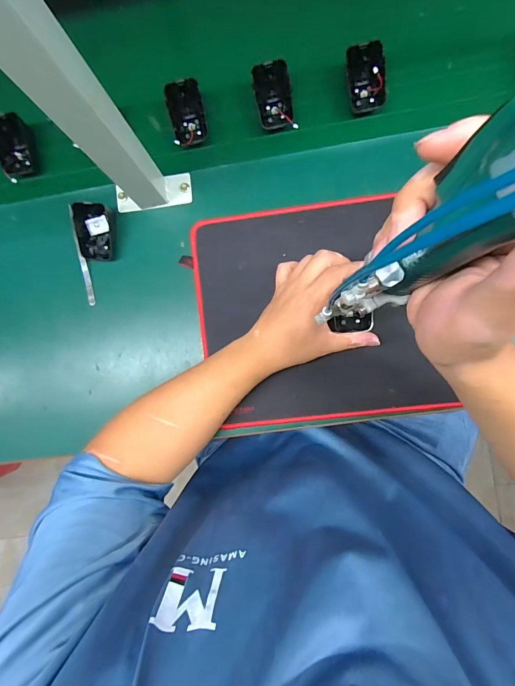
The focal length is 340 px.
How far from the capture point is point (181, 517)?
0.334 metres

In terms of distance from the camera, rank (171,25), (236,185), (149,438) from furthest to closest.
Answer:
(171,25)
(236,185)
(149,438)

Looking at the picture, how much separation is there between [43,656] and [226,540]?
13.2cm

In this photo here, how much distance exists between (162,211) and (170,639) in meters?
0.430

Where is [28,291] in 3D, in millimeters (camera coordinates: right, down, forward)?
(-317, -72, 471)

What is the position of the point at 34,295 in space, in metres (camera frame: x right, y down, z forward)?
(-0.308, -0.066, 0.469)

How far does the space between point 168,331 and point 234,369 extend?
11.8cm

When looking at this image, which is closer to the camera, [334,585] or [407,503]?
[334,585]

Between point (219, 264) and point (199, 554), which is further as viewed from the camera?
point (219, 264)

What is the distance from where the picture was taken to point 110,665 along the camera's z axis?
0.198 meters

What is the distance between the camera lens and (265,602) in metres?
0.222

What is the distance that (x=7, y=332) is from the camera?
1.525 ft

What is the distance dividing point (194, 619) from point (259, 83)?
1.754 feet

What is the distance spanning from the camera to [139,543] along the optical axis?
292mm

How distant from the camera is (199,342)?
43.7cm

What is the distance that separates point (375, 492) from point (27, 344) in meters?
0.471

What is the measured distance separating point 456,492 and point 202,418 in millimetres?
267

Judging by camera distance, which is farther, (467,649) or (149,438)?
(149,438)

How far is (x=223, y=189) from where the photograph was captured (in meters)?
0.429

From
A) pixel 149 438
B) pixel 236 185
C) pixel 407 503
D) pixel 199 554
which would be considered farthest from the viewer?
pixel 236 185

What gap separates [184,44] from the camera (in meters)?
0.812

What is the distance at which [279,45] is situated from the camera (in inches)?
35.60

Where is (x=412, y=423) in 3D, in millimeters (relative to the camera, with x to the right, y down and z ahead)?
(239, 125, 527)
